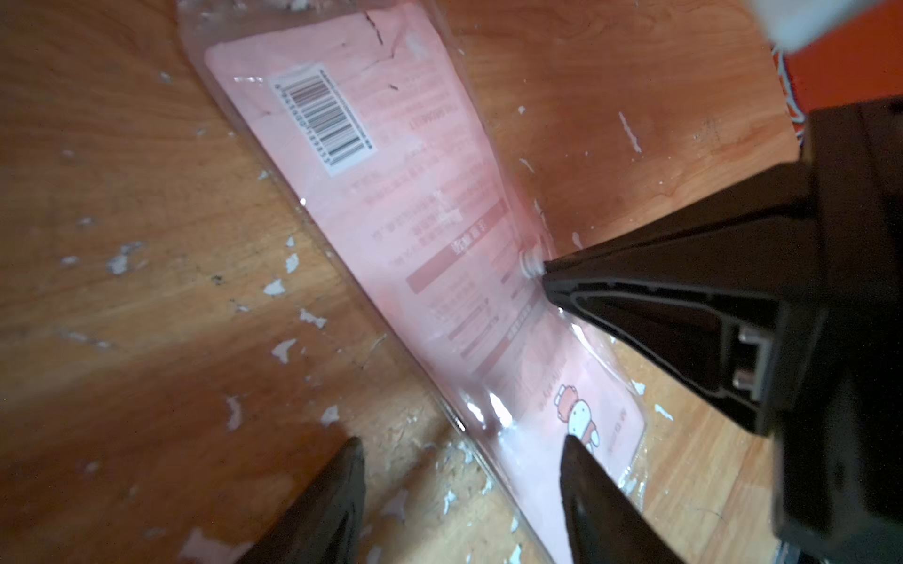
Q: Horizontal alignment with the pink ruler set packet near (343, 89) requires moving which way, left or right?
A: Left.
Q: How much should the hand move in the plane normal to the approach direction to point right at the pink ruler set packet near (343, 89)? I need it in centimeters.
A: 3.9 centimeters to the left / 9.2 centimeters up.
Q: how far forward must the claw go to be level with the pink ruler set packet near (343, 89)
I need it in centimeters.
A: 6.2 centimeters.
